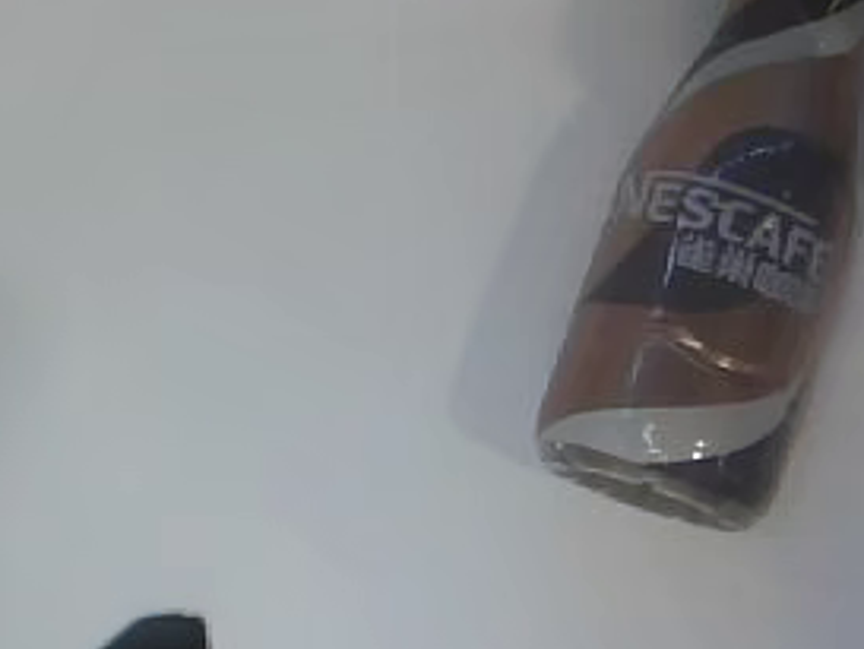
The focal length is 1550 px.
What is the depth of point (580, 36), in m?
0.41
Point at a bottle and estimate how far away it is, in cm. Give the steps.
Location: (704, 315)
Endpoints: (648, 139), (855, 208)
Apparent size = √((855 - 648)² + (208 - 139)²) = 218 px
Physical size ≈ 5.1 cm
Distance from the camera = focal length · physical size / apparent size = 1550 · 5.1 / 218 = 36.3 cm
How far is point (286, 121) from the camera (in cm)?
41.0
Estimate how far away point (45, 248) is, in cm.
40.4
